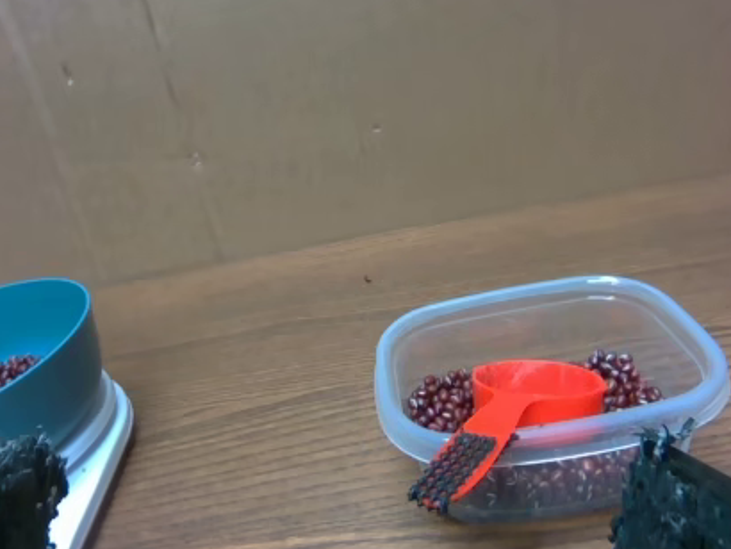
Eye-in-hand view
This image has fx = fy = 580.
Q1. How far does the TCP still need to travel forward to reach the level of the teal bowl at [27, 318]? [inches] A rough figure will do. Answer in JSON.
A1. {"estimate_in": 11}

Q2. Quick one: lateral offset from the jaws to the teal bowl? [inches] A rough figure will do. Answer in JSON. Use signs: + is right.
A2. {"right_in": -9}

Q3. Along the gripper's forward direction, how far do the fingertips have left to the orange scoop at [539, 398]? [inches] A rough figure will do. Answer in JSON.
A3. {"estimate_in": 6}

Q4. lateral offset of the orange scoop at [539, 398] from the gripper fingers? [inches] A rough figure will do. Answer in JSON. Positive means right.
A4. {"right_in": 3}

